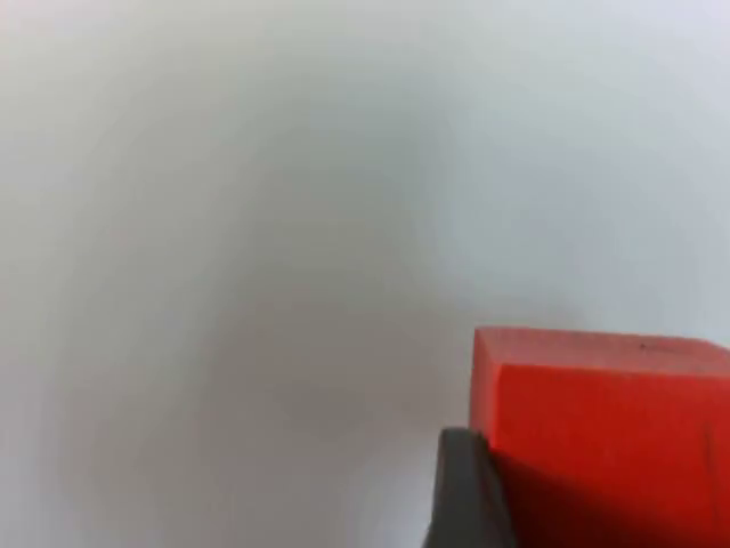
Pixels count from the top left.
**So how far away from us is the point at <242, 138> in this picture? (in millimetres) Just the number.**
198

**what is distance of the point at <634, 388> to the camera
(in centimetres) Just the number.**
10.5

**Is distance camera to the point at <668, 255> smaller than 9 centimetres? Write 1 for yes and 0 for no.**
0

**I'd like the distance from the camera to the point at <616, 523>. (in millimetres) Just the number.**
105

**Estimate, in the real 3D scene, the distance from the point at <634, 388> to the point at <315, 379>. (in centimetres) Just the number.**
11.0

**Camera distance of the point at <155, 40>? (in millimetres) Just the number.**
196

